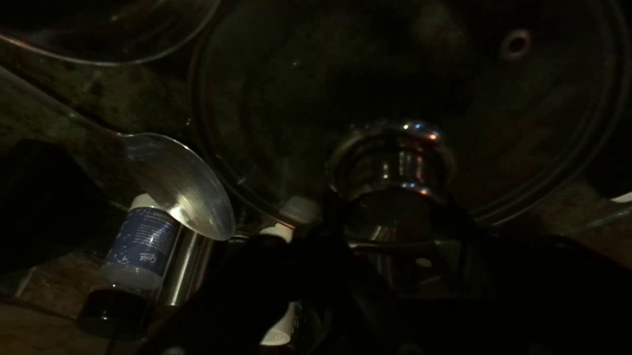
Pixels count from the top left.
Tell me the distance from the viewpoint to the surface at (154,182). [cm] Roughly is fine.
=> Close to 26 centimetres.
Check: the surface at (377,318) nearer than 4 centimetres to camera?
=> nope
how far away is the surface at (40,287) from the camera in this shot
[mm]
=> The surface at (40,287) sits about 251 millimetres away.
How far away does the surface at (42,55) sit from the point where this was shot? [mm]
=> Maybe 203 millimetres.
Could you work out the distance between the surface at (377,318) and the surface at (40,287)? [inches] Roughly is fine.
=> Estimated: 11 inches.
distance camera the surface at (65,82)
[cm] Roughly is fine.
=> 22 centimetres, roughly.
